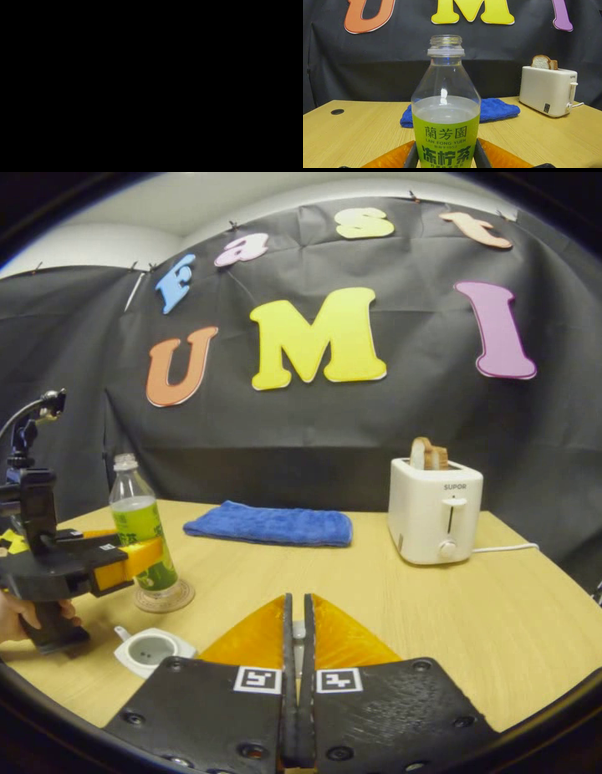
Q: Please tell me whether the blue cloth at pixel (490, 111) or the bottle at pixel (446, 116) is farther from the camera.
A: The blue cloth.
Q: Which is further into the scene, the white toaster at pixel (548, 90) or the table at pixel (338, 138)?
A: The more distant is the white toaster.
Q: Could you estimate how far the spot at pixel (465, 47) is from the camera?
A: It's about 507 mm away.
